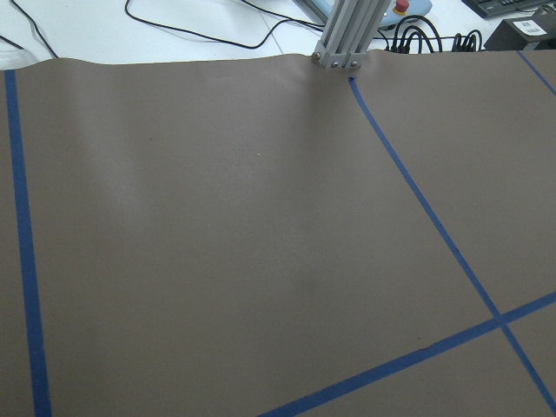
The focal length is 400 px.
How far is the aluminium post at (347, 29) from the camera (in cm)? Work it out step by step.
Actual size ≈ 6.6 cm
Endpoints: (327, 20), (371, 40)
Apparent size = sqrt((371 - 327)^2 + (40 - 20)^2) = 48 px
Depth = focal length * actual size / apparent size = 400 * 6.6 / 48 = 55.0 cm
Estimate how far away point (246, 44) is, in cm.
71.8
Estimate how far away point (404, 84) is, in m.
0.58
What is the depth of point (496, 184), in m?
0.52
